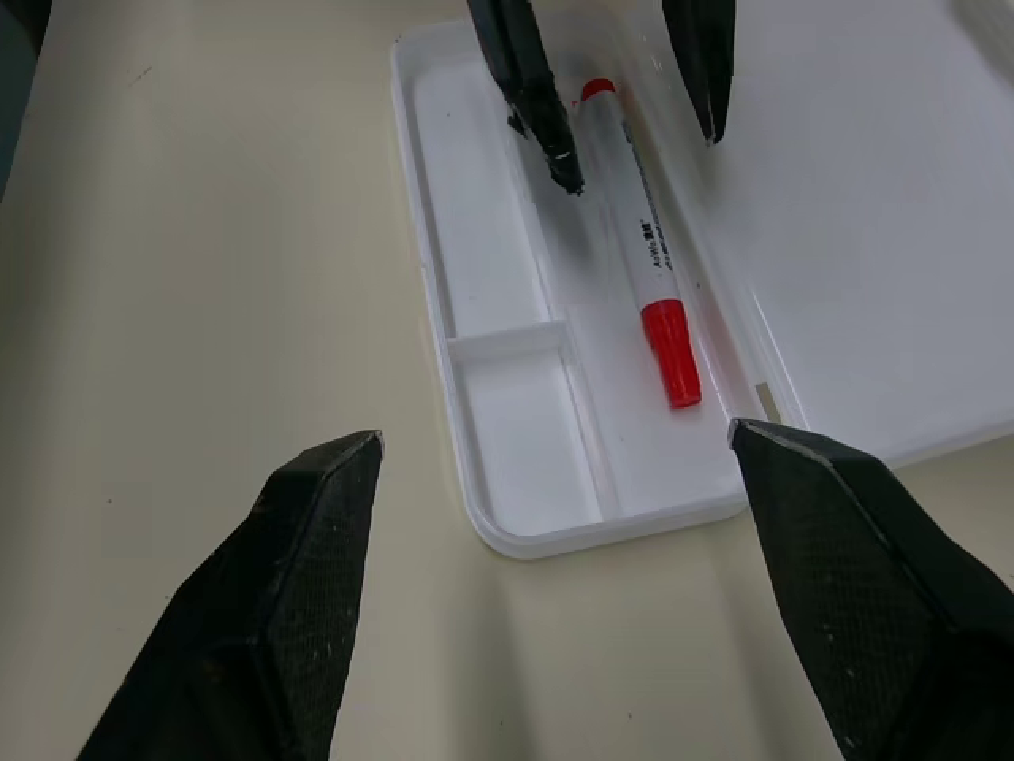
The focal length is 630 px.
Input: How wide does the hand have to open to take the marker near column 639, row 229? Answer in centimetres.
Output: 1.3 centimetres
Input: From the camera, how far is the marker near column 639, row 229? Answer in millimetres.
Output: 200 millimetres
